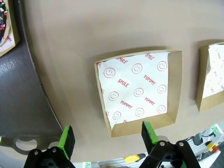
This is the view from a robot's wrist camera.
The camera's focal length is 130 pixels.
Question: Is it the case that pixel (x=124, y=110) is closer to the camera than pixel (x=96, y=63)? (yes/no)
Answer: no

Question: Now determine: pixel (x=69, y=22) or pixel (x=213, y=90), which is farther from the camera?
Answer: pixel (x=213, y=90)

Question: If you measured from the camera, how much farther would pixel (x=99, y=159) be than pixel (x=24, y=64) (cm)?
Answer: approx. 12.3 centimeters

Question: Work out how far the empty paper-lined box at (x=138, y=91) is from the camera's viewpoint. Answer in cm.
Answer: approx. 22.5 centimeters

